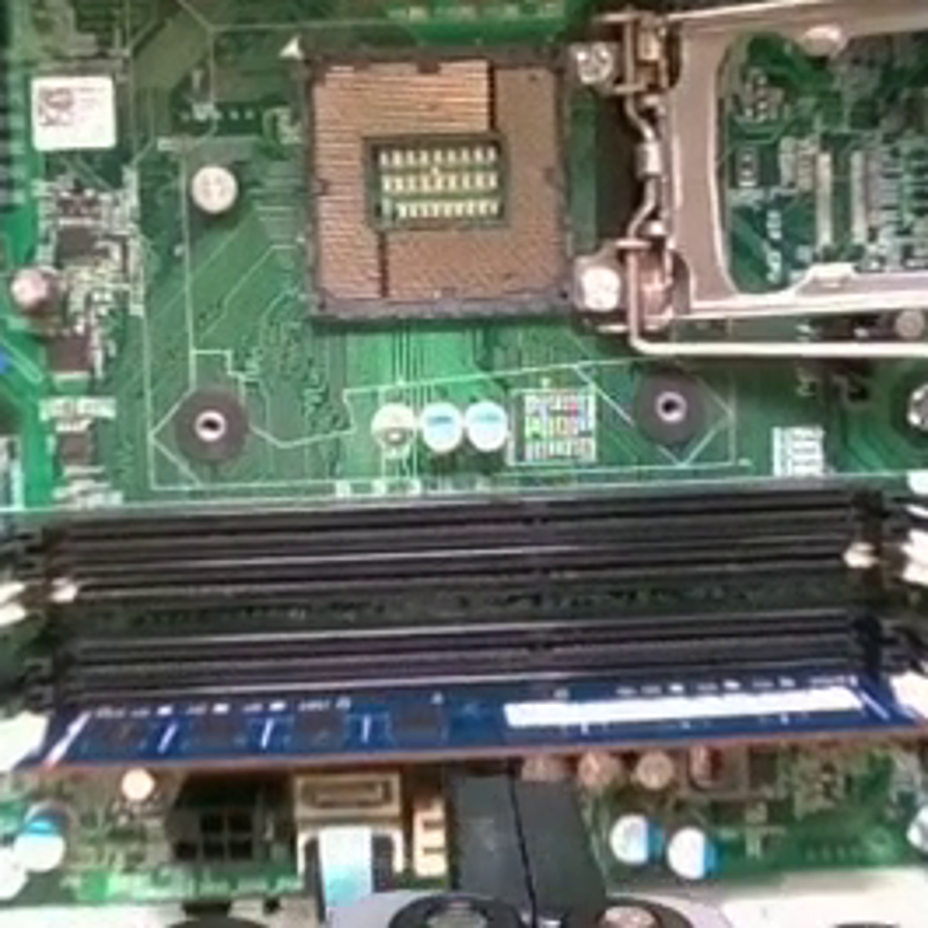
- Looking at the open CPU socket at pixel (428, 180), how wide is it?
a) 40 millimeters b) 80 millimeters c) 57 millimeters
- a)
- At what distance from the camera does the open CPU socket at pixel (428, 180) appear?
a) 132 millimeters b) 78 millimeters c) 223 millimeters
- c)
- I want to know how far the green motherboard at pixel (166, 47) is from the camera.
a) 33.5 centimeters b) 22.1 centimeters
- b)
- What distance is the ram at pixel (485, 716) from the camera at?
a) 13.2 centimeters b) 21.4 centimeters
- b)
